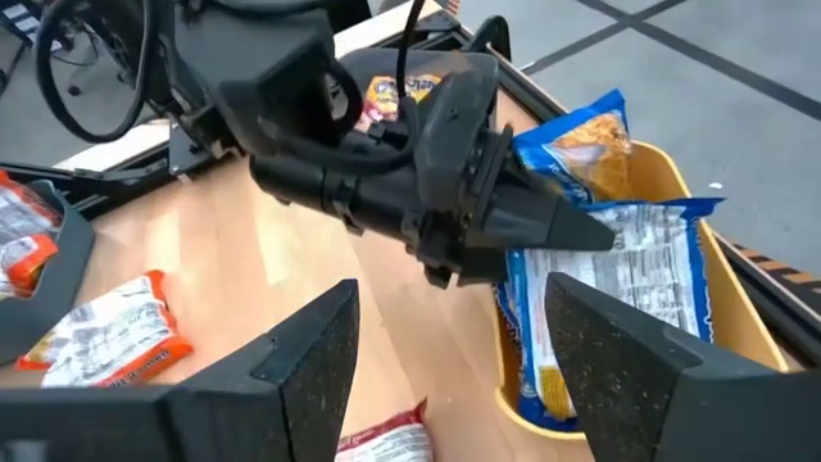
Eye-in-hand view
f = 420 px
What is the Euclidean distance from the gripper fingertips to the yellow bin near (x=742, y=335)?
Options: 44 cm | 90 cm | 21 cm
21 cm
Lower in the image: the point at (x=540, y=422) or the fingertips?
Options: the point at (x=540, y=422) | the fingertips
the point at (x=540, y=422)
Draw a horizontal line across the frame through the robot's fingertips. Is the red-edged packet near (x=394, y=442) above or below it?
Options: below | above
below
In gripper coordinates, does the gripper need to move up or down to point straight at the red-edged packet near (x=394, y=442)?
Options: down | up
down
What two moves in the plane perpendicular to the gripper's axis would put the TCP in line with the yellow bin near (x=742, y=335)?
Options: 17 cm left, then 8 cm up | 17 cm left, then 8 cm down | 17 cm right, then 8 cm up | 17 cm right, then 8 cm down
17 cm right, then 8 cm down
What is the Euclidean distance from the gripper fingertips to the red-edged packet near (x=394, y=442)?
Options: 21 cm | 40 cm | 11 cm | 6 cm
21 cm
